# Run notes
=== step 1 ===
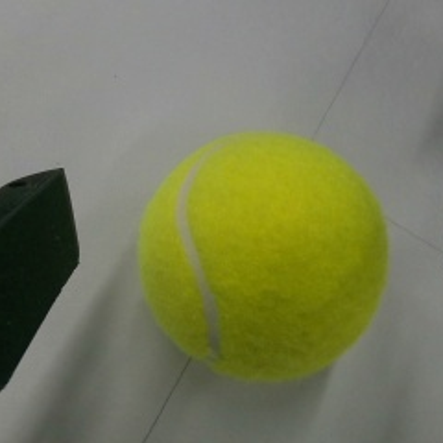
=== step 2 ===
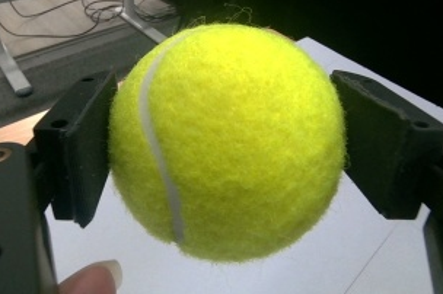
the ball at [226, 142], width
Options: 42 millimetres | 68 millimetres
68 millimetres
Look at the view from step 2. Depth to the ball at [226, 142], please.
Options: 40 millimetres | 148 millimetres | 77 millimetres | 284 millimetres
77 millimetres
